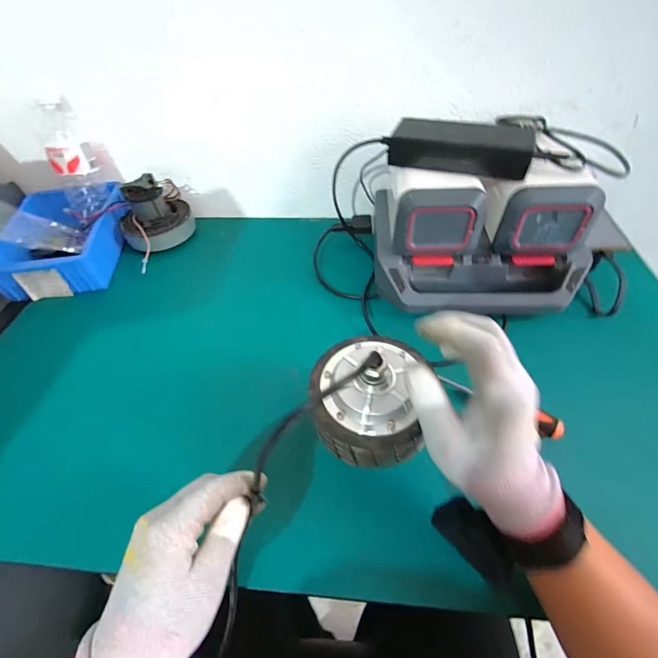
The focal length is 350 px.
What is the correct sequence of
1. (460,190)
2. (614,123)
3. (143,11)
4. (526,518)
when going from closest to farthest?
(526,518) < (460,190) < (143,11) < (614,123)

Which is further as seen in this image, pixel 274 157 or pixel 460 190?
pixel 274 157

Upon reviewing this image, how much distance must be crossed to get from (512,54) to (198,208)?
0.579 m

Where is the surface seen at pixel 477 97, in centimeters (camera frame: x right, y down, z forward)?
(22.6, -35.3, 53.3)

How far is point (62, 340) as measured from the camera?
50.8cm

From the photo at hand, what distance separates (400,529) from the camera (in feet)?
1.154

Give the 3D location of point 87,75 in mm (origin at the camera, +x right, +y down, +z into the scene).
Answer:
(-382, -401, 554)

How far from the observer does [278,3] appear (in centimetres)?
46.8

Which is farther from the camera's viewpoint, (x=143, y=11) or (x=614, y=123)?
(x=614, y=123)

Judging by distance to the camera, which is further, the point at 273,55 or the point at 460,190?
the point at 273,55

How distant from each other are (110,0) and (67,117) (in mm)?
203

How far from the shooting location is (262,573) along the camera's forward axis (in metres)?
0.327

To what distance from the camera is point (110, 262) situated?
617 millimetres

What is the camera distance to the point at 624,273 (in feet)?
1.559

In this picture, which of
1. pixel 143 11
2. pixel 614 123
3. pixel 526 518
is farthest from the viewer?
pixel 614 123

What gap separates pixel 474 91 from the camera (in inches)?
20.82

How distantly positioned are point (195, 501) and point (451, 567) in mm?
239

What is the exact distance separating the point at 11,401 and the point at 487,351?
1.833 ft

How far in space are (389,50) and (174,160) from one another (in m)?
0.413

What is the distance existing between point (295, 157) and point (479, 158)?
1.061ft

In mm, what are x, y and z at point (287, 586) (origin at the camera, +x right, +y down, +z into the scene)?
(-39, 239, 324)

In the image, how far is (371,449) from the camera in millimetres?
306

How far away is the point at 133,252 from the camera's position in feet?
2.144
